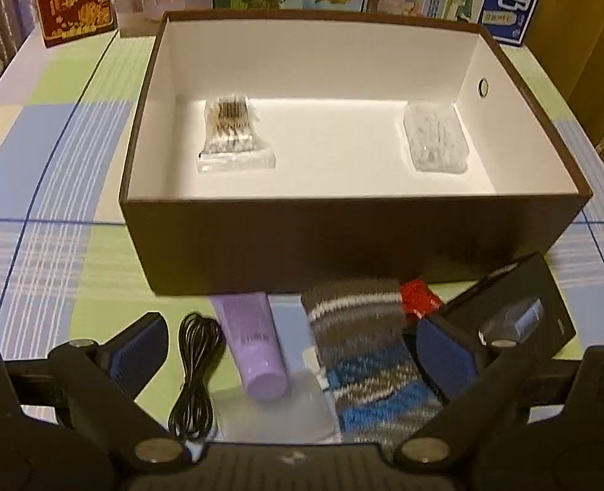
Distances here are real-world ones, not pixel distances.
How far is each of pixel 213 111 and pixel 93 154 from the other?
0.134m

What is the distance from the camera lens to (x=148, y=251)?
300mm

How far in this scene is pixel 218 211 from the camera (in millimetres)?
269

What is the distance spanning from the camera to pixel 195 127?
0.459 meters

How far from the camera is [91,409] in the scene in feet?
0.231

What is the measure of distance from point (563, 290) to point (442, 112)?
23.4cm

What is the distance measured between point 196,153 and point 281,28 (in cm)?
15.3

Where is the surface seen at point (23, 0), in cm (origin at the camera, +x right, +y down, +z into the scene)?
(-98.7, -84.5, 121.3)

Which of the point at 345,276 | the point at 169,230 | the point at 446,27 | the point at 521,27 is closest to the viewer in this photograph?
the point at 169,230

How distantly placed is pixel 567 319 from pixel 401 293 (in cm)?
14.2

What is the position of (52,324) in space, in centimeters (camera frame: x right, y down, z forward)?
(-20.1, 6.8, 32.7)

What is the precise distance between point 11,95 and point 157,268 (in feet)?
1.201

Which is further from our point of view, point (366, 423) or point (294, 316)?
point (294, 316)

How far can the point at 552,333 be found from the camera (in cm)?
31.1

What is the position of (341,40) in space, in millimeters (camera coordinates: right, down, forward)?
(42, -211, 436)

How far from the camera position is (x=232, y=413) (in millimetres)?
304

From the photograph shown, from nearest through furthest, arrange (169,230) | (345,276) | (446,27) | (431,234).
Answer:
(169,230)
(431,234)
(345,276)
(446,27)

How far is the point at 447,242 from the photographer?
325mm

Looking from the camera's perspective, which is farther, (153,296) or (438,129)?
(438,129)

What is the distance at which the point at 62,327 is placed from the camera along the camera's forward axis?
12.88 inches

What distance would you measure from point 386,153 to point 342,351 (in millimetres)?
255

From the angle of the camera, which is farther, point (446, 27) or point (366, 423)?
point (446, 27)

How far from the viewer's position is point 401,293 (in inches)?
13.73
